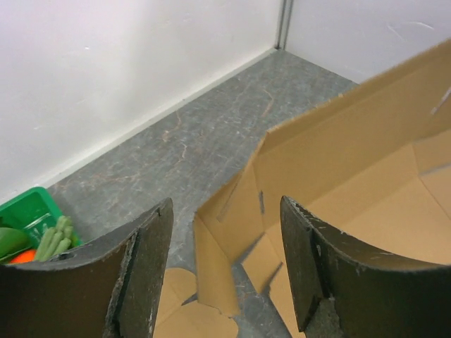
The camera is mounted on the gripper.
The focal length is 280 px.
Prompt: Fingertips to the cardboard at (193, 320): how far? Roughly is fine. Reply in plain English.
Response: Around 31 cm to the cardboard at (193, 320).

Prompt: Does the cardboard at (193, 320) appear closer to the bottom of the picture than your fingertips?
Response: Yes.

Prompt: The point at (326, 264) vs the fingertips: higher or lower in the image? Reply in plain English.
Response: In the image, the point at (326, 264) appears lower than the fingertips.

